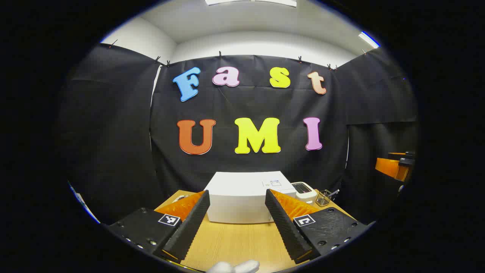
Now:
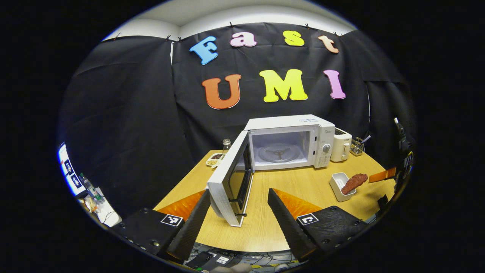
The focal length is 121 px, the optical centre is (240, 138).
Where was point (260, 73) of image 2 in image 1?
[236, 121]
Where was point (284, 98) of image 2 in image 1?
[256, 150]
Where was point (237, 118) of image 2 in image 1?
[207, 165]
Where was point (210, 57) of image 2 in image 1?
[190, 94]
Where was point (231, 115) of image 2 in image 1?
[201, 161]
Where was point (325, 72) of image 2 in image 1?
[304, 120]
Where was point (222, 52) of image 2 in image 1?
[203, 90]
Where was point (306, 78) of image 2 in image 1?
[282, 128]
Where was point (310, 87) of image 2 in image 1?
[286, 138]
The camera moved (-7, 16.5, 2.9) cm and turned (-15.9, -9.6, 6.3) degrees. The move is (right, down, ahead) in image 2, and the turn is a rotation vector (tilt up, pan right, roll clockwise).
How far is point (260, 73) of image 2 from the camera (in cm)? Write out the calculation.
In image 1: (236, 121)
Lens distortion: too large to triangulate
Depth by eye ≈ 78.1 cm
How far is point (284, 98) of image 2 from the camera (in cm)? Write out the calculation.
In image 1: (256, 150)
Lens distortion: too large to triangulate
Depth by eye ≈ 81.4 cm
